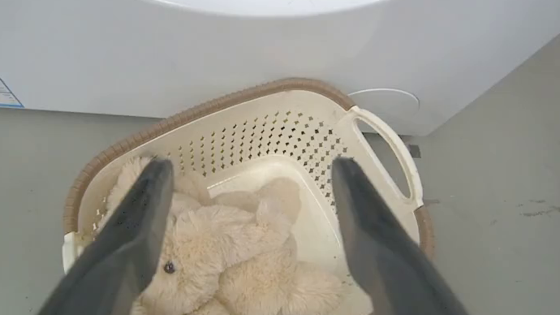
How far away from the viewer does the bear at (x=228, y=267) sit in centimeters? A rough figure will do. Digits only. 35
Does the spot at (x=208, y=220) or the spot at (x=476, y=298) sit farther from the camera? spot at (x=476, y=298)
Tell me the distance from the viewpoint to the spot at (x=396, y=28). I need it in centimeters. A rough figure will do. Digits only. 34
Work out how far the spot at (x=8, y=170) is from the camera's viewpoint. I need it in centimeters. A rough figure will do. Digits only. 46
camera to the spot at (x=190, y=132) distance pls
I need it in centimeters. A rough figure will do. Digits only. 38
Which one is closer up, the spot at (x=404, y=261) or the spot at (x=208, y=155)? spot at (x=404, y=261)
